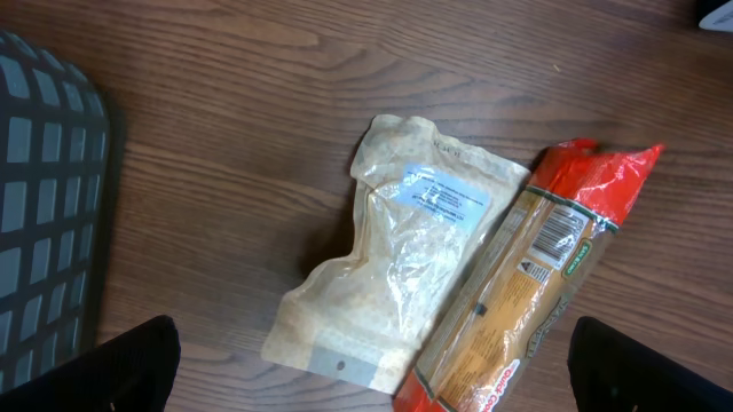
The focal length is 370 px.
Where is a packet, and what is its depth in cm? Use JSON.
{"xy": [436, 187], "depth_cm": 28.5}
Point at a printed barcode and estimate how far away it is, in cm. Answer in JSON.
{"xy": [558, 236], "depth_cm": 27.1}
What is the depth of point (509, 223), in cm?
30.3
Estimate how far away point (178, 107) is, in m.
0.31
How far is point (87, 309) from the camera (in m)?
0.30
